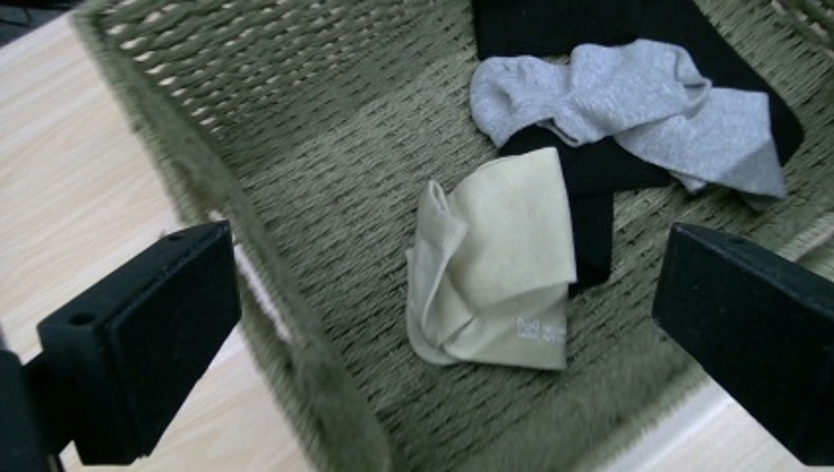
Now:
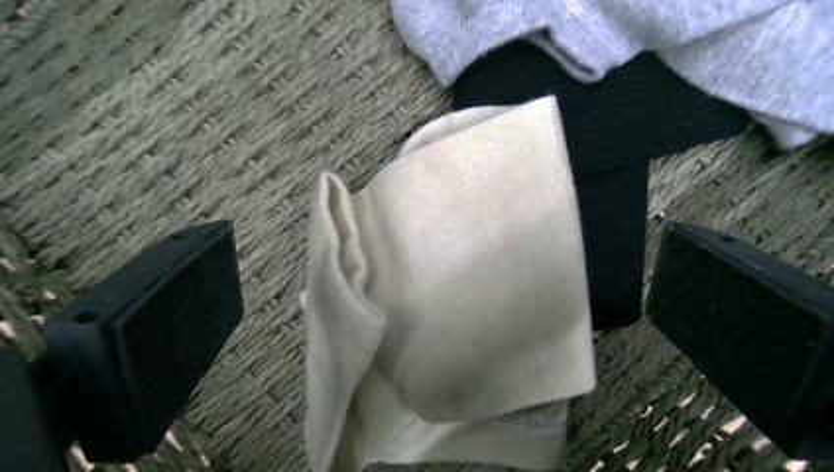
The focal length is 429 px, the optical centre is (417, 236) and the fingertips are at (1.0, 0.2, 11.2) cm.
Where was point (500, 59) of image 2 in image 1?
[528, 134]
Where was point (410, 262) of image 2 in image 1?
[477, 220]
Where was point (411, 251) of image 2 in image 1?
[478, 214]
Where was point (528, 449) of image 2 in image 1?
[541, 353]
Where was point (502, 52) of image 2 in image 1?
[529, 130]
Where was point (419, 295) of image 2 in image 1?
[481, 238]
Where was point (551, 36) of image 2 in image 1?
[554, 122]
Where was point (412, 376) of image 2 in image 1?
[473, 279]
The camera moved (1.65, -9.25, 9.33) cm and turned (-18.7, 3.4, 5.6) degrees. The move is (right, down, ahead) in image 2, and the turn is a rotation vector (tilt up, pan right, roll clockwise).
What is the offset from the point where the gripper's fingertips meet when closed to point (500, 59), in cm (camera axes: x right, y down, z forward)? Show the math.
Same point in image 1: (528, 134)
Lens distortion: small
Corrected for the turn = (528, 134) rotated by (18.7, -3.4, -5.6) degrees = (496, -41)
Parallax in y = -41 − 59 = -100 px
Pixels from centre = -41 − 236 = -277 px
Depth = (focal length × move down − pixels from centre × move ahead) / parallax = (429 × (-9.25) − (-277) × 9.33) / (-100) = (-3968.25 − (-2584.41)) / (-100) = -1383.84 / (-100) = 13.8 cm
Right of the camera = (x − centre x) × depth / focal length = (500 − 417) × 13.8 / 429 = 2.7 cm
Down from the camera = (y − centre y) × depth / focal length = (59 − 236) × 13.8 / 429 = -5.7 cm
From the fingertips = (right, down, depth) − fingertips = (2.7, -5.7, 13.8) − (1.0, 0.2, 11.2) = (1.7, -5.9, 2.6) cm
Would the fingertips close on that exact spot? no
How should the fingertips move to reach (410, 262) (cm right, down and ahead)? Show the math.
Same point in image 1: (477, 220)
Lens distortion: small
Corrected for the turn = (477, 220) rotated by (18.7, -3.4, -5.6) degrees = (445, 68)
Parallax in y = 68 − 262 = -194 px
Pixels from centre = 68 − 236 = -168 px
Depth = (focal length × move down − pixels from centre × move ahead) / parallax = (429 × (-9.25) − (-168) × 9.33) / (-194) = (-3968.25 − (-1567.44)) / (-194) = -2400.81 / (-194) = 12.4 cm
Right of the camera = (x − centre x) × depth / focal length = (410 − 417) × 12.4 / 429 = -0.2 cm
Down from the camera = (y − centre y) × depth / focal length = (262 − 236) × 12.4 / 429 = 0.8 cm
From the fingertips = (right, down, depth) − fingertips = (-0.2, 0.8, 12.4) − (1.0, 0.2, 11.2) = (-1.2, 0.6, 1.2) cm
Would the fingertips close on that exact spot? maybe
